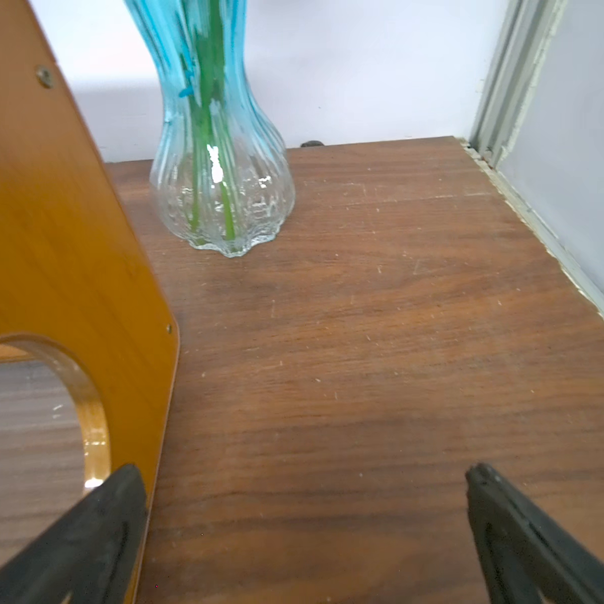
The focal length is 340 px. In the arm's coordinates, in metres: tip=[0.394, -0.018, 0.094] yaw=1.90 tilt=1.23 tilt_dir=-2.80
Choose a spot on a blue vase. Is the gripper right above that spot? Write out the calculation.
Blue vase: pixel (223, 171)
Spot straight below the gripper: (308, 549)
Offset right in the image ≈ -0.059 m
Offset up in the image ≈ 0.197 m
Image right, in the arm's axes = (cos(yaw), sin(yaw)) = (cos(1.90), sin(1.90)) = (-0.323, 0.946)
Image up, in the arm's axes = (-sin(yaw), cos(yaw)) = (-0.946, -0.323)
Move = offset right × image right + offset up × image up = -0.059 × (-0.323, 0.946) + 0.197 × (-0.946, -0.323) = (-0.167, -0.119) m
Target = tip + move = (0.394, -0.018) + (-0.167, -0.119) = (0.227, -0.137) m
Distance to move = √((-0.167)² + (-0.119)²) = 0.205 m
Lined up (within 0.02 m)? 0.205 ≥ 0.02, so no
